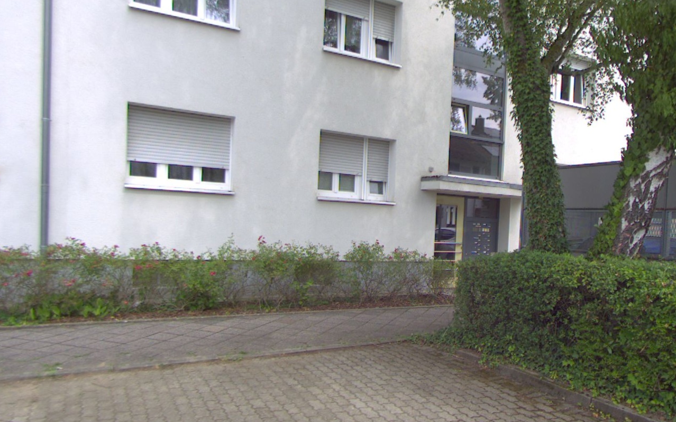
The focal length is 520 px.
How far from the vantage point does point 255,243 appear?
9.78 metres

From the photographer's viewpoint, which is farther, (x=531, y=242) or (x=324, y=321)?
(x=324, y=321)

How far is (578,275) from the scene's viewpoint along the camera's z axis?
4638 millimetres

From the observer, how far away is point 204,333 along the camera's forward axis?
22.3ft

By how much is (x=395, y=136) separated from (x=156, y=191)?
4.83 metres

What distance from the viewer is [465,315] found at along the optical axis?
6.19 meters

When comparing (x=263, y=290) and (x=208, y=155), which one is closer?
(x=263, y=290)

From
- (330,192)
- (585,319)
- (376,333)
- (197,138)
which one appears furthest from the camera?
(330,192)

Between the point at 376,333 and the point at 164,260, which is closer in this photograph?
the point at 376,333

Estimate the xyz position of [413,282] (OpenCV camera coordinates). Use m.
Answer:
(1.46, 1.33, 9.86)

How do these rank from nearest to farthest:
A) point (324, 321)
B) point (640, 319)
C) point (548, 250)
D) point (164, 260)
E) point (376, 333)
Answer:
point (640, 319) < point (548, 250) < point (376, 333) < point (324, 321) < point (164, 260)

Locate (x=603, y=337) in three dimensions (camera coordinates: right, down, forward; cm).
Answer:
(237, 109, 439)

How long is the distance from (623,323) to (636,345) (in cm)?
21

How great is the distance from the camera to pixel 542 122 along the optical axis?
19.7 ft

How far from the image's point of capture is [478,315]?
5930 millimetres

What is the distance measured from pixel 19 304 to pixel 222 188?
144 inches

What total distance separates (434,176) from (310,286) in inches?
132

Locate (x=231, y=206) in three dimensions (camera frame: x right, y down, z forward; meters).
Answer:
(-1.89, -0.06, 9.72)

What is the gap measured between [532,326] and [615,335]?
116 centimetres

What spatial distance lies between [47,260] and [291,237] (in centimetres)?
397

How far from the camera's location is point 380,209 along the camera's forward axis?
1096 centimetres

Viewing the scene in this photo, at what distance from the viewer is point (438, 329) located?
6.71 m

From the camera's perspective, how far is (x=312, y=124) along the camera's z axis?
1034 cm
